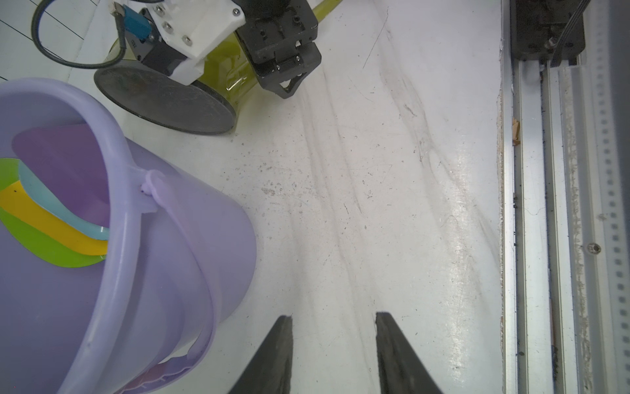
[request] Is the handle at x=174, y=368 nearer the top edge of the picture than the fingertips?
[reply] no
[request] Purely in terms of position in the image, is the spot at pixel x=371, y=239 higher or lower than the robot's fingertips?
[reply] higher
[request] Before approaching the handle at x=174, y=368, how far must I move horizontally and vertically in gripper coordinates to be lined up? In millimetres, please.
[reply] left: 121 mm, down: 104 mm
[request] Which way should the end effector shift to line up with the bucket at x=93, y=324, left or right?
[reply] left
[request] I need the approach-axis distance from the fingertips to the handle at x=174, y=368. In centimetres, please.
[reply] around 3.7 cm
